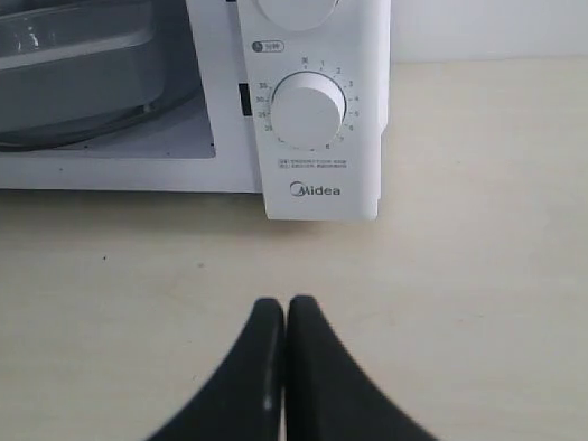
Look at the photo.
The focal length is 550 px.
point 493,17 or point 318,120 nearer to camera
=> Point 318,120
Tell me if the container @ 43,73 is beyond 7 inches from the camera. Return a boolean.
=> True
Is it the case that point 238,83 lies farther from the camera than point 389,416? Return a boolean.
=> True
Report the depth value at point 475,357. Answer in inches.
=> 13 inches
